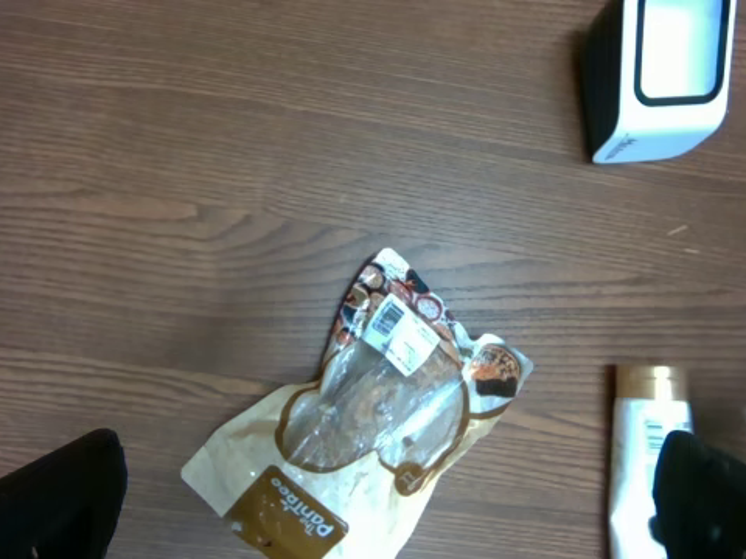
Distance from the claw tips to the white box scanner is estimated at 388 millimetres.
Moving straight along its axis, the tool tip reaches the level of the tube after 221 millimetres.
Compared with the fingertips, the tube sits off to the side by 199 millimetres right.
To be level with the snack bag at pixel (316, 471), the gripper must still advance 180 millimetres.
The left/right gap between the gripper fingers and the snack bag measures 46 millimetres left.
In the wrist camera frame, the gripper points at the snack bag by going down.
